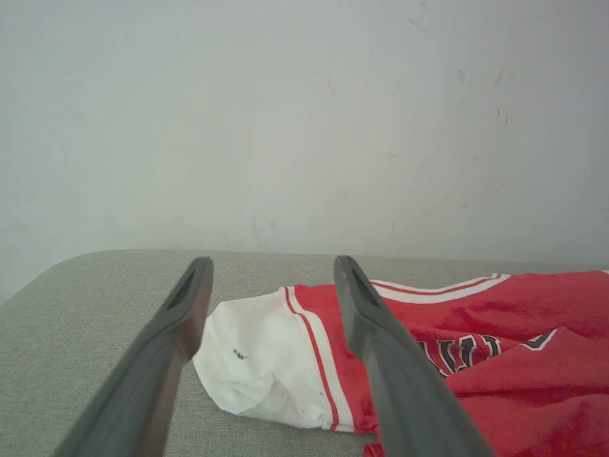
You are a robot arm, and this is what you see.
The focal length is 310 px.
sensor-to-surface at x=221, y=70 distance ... 468mm
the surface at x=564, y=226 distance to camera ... 628mm
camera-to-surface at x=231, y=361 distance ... 239mm
